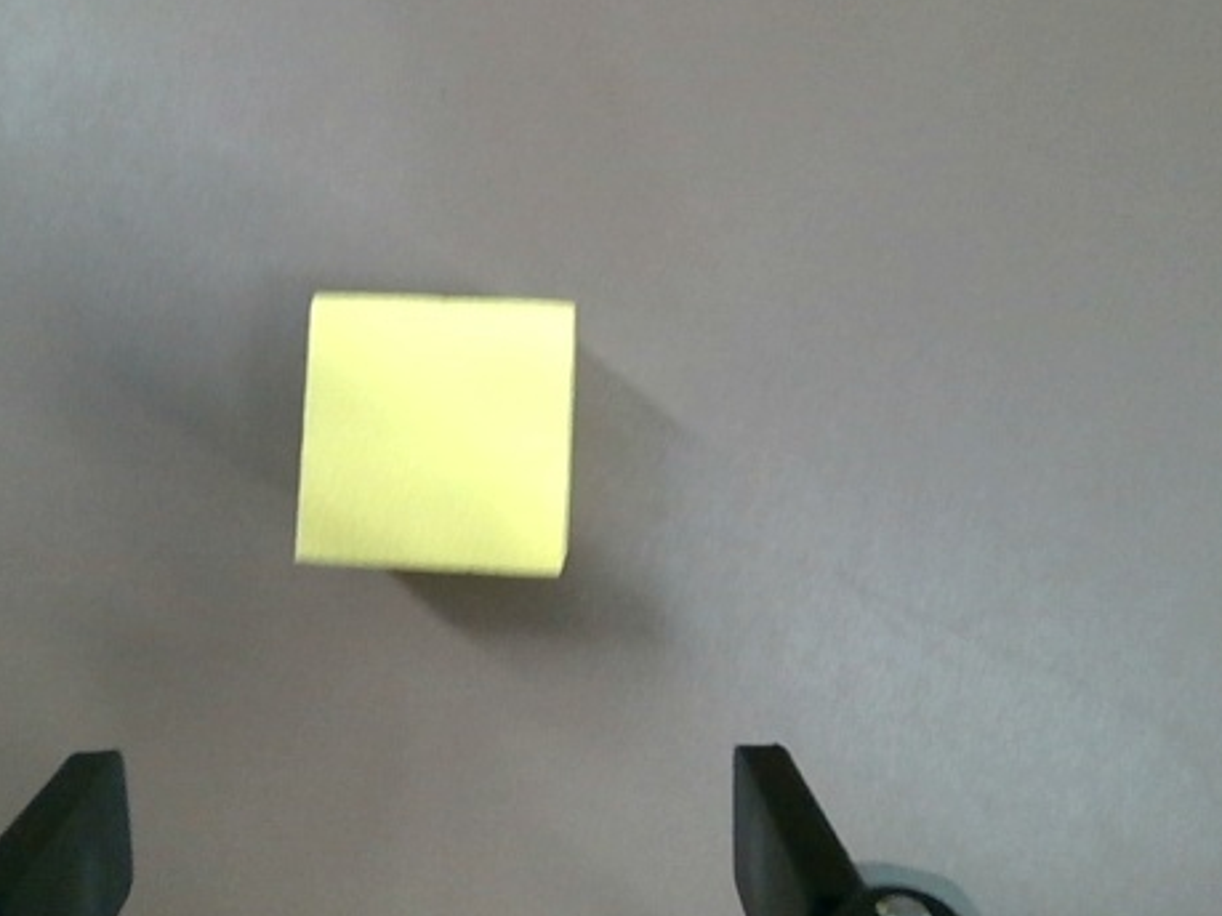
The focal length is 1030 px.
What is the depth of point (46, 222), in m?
0.303
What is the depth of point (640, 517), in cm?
28.3
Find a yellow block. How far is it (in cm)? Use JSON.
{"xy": [437, 398], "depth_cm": 23.2}
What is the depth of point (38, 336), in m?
0.300
